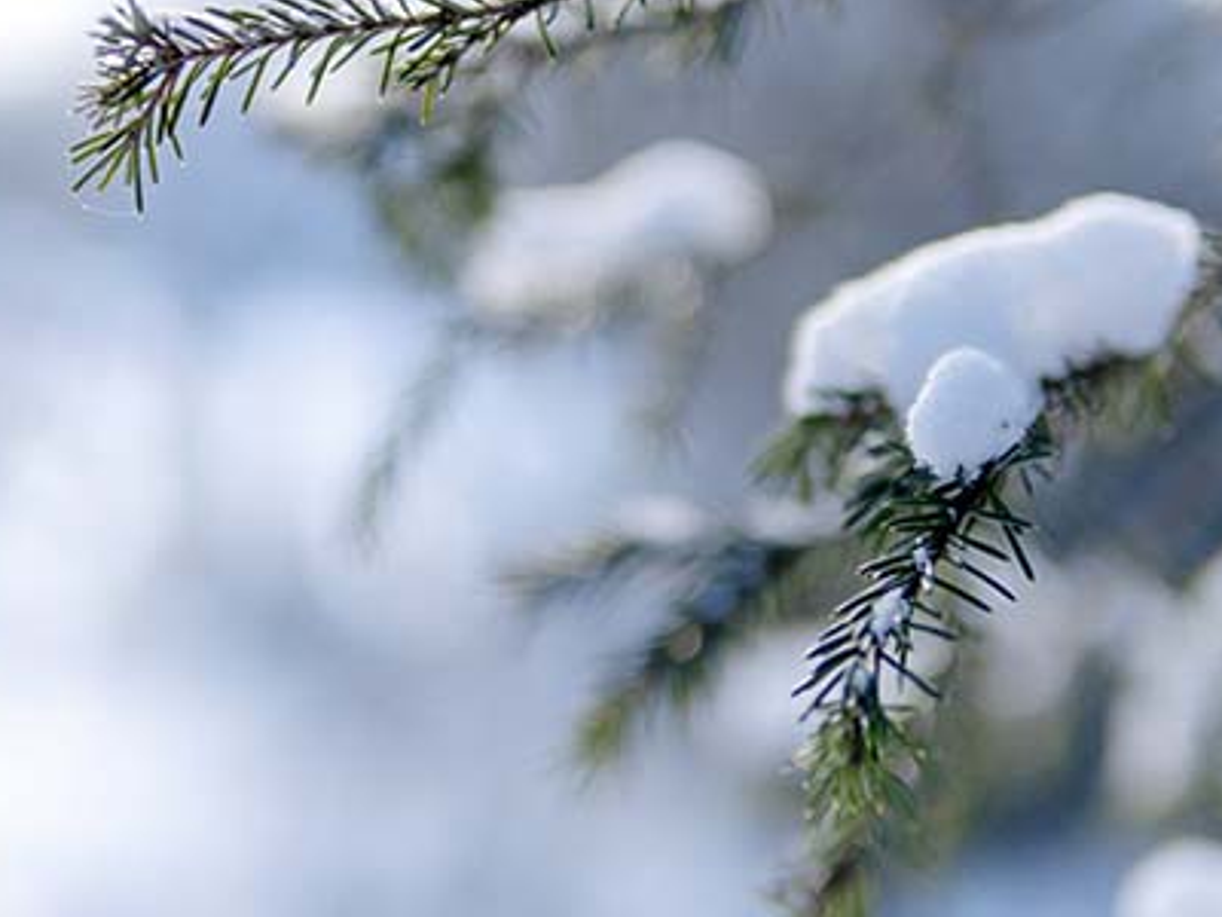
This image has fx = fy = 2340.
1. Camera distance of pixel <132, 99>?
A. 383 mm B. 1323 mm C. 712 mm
A.
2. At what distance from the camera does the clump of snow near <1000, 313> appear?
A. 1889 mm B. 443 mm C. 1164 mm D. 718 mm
B.
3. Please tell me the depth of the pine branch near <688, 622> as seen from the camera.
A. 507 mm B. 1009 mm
A.
